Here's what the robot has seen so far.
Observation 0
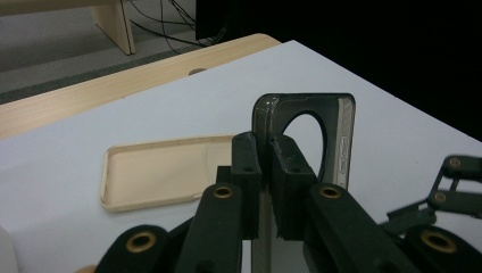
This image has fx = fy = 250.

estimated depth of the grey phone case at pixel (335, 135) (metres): 0.132
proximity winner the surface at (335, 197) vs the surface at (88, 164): surface at (335, 197)
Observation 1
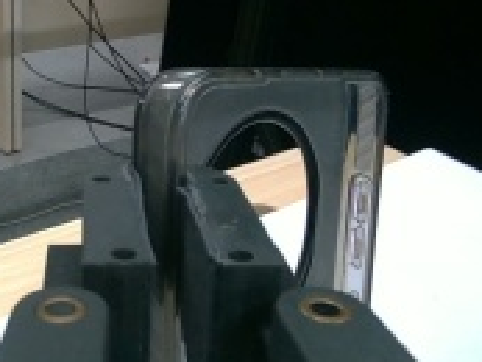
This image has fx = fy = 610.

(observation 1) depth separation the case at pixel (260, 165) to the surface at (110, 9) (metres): 1.109
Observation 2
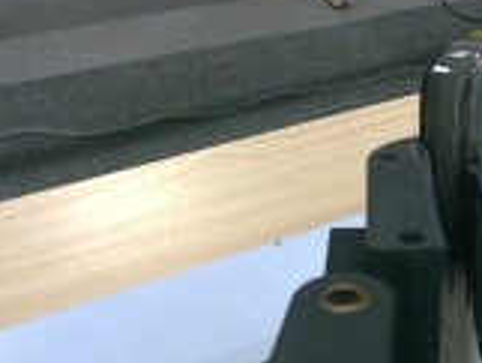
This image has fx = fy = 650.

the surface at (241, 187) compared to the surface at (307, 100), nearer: surface at (241, 187)
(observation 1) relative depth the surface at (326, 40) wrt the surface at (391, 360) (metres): 1.410
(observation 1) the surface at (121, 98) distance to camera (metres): 2.265
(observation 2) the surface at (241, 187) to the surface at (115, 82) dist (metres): 1.268
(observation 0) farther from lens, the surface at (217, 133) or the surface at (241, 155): surface at (217, 133)
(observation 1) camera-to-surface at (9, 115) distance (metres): 1.759
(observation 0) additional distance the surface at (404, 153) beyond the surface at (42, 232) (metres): 0.134
